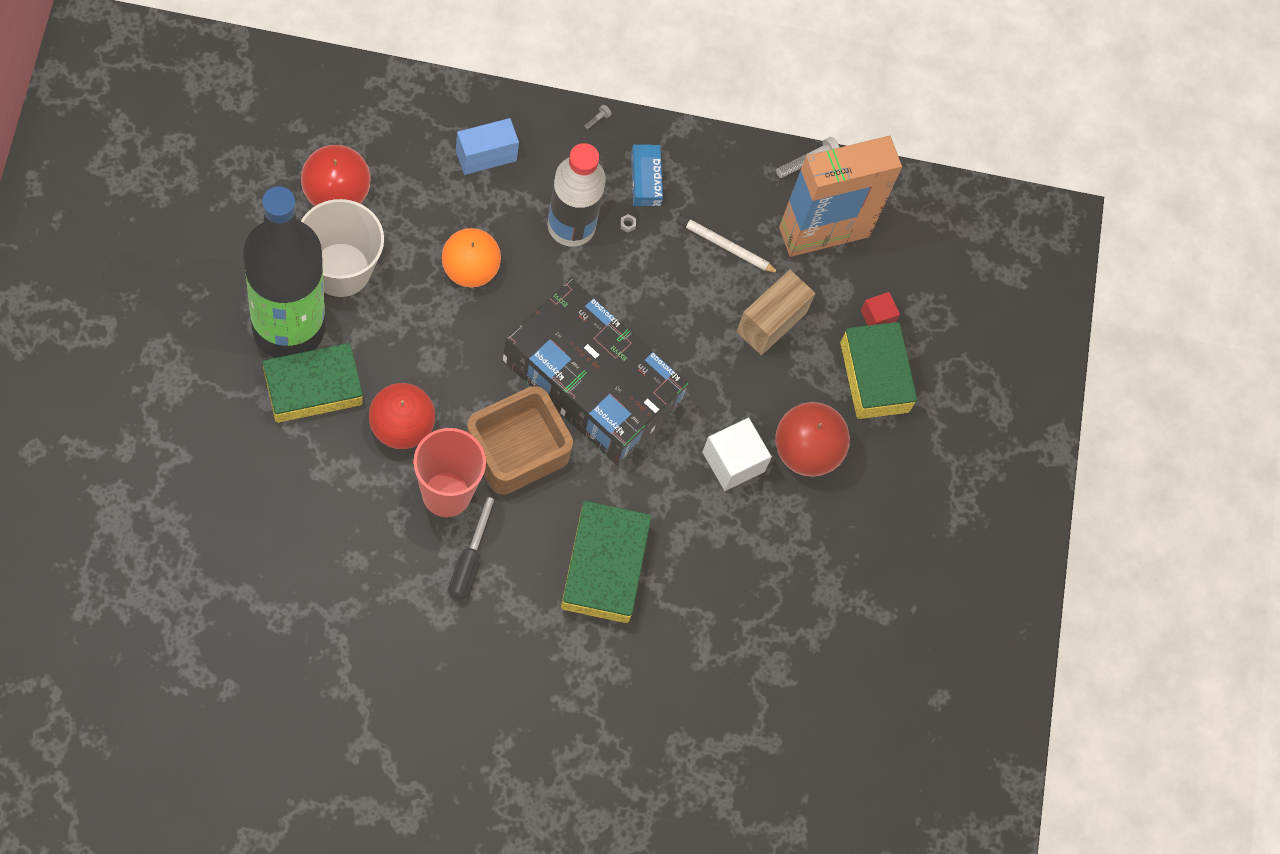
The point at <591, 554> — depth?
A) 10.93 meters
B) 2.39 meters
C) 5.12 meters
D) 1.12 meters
B)
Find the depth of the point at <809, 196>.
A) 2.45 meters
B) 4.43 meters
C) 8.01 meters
A)
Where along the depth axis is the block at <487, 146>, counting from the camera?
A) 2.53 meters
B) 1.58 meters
A)
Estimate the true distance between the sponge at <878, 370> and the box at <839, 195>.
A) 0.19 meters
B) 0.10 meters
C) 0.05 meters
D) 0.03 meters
A)
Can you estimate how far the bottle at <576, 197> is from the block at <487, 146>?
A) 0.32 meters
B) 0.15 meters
B)
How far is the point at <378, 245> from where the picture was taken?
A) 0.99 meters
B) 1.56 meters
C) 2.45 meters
C)
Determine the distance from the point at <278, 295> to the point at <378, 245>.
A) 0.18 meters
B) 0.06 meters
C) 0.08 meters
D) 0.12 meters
A)
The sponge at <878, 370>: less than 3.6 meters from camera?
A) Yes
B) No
A)
